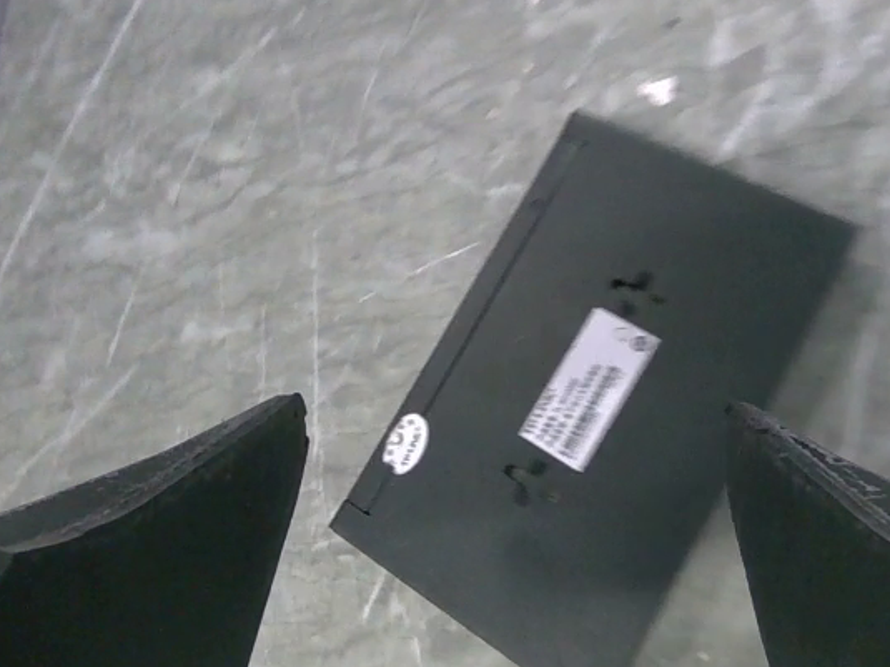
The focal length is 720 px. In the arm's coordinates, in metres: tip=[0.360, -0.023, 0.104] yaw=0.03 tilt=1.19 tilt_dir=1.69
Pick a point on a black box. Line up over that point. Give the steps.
Black box: pixel (596, 424)
Spot straight below the gripper: (574, 451)
Offset right in the image ≈ 0.007 m
Offset up in the image ≈ 0.008 m
Image right, in the arm's axes = (cos(yaw), sin(yaw)) = (cos(0.03), sin(0.03)) = (1.000, 0.030)
Image up, in the arm's axes = (-sin(yaw), cos(yaw)) = (-0.030, 1.000)
Move = offset right * image right + offset up * image up = 0.007 * (1.000, 0.030) + 0.008 * (-0.030, 1.000) = (0.007, 0.008) m
Target = tip + move = (0.360, -0.023) + (0.007, 0.008) = (0.367, -0.015) m
Length of the move = sqrt(0.007^2 + 0.008^2) = 0.011 m
Lined up to begin with (within 0.02 m)? 0.011 < 0.02, so yes
